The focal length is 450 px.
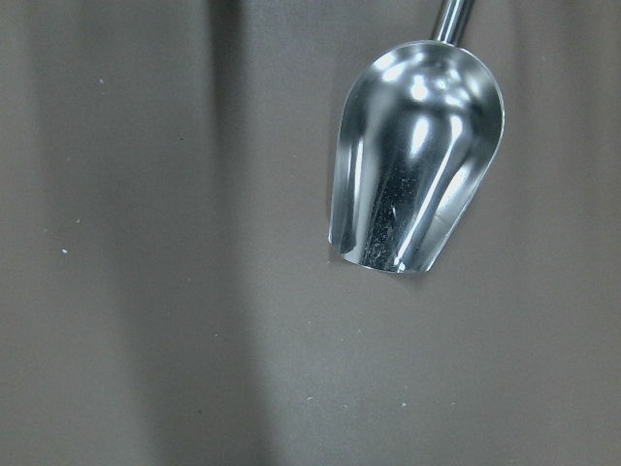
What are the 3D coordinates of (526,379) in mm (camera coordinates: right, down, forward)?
(156, 107, 325)

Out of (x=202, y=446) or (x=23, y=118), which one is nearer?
(x=23, y=118)

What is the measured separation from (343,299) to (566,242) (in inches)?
6.39

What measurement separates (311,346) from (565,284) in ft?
0.608

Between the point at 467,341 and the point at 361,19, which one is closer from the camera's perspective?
the point at 361,19

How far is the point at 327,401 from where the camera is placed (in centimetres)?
32.3

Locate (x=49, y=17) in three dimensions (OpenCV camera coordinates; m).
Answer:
(-0.174, -0.142, 0.296)

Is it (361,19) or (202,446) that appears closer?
(361,19)

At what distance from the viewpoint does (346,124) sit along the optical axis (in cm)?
28.2

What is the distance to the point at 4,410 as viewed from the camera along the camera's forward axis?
0.319 meters

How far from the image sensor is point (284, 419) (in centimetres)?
32.4

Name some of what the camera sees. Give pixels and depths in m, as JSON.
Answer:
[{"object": "metal scoop", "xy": [417, 160], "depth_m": 0.282}]

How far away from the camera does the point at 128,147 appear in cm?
30.4

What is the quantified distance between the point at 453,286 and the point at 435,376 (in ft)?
0.218

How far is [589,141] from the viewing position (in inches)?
12.19

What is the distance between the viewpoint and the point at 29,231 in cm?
30.8

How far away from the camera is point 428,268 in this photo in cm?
29.9

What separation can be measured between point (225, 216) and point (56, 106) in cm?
13.4
